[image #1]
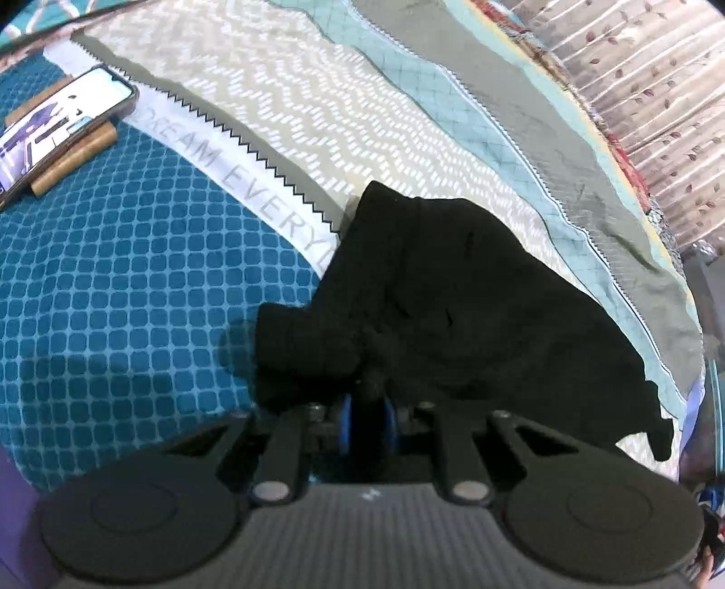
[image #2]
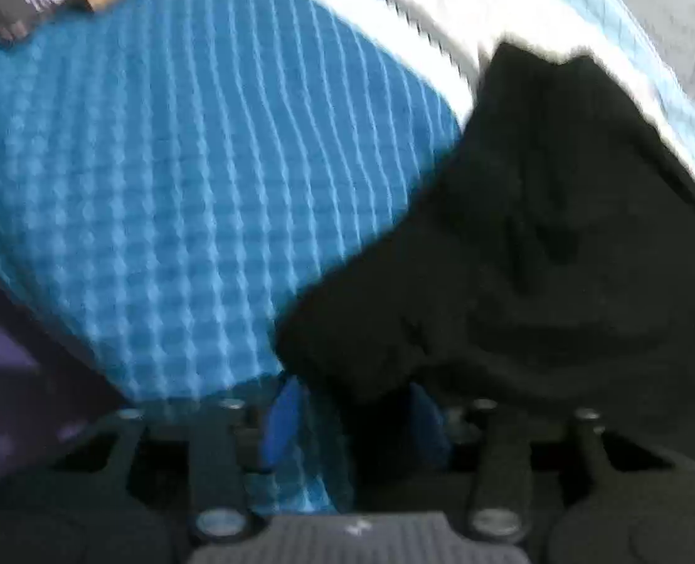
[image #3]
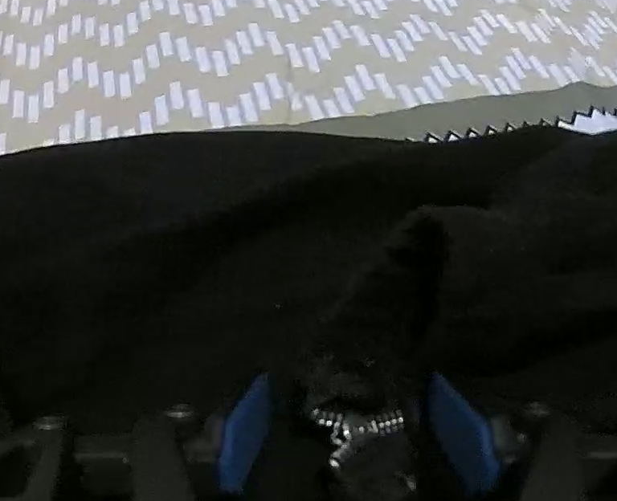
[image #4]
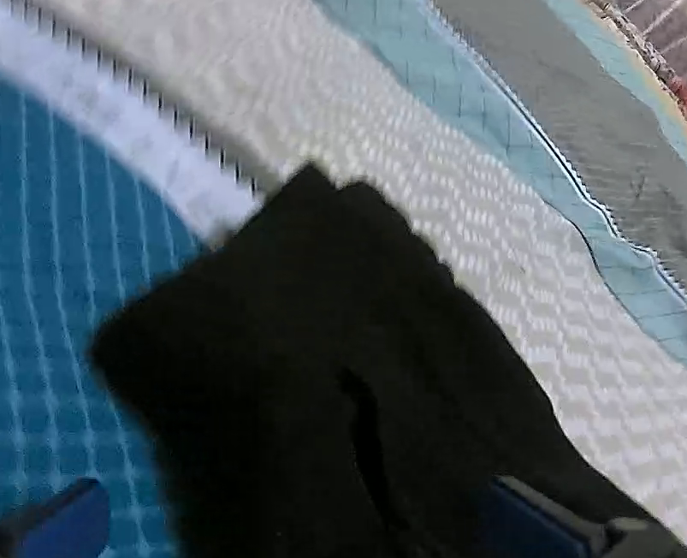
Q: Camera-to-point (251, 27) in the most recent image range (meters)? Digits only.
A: 0.404
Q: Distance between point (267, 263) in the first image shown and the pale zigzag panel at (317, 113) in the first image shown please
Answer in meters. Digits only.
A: 0.180
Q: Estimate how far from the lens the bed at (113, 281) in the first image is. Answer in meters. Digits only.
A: 0.145
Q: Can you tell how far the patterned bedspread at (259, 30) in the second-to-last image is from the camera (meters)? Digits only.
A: 0.257
